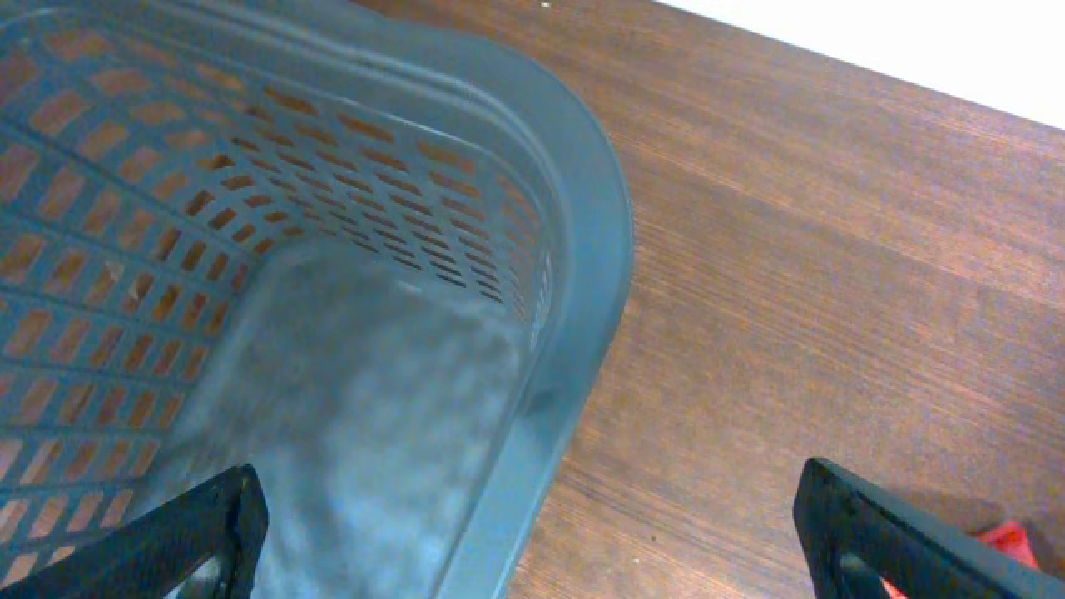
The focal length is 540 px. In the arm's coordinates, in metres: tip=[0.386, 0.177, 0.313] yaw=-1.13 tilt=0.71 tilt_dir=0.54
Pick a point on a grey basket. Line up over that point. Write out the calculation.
Grey basket: pixel (453, 356)
Where the gripper would land: (542, 477)
Error right in the image ≈ -0.084 m
Error up in the image ≈ 0.068 m
Image right, in the arm's axes = (cos(yaw), sin(yaw)) = (cos(-1.13), sin(-1.13)) = (0.427, -0.904)
Image up, in the arm's axes = (-sin(yaw), cos(yaw)) = (0.904, 0.427)
Move = error right × image right + error up × image up = -0.084 × (0.427, -0.904) + 0.068 × (0.904, 0.427) = (0.026, 0.105) m
Target = tip + move = (0.386, 0.177) + (0.026, 0.105) = (0.412, 0.282) m
Length of the move = √(0.026² + 0.105²) = 0.108 m
Lined up before the move (within 0.02 m)? 0.108 ≥ 0.02, so no
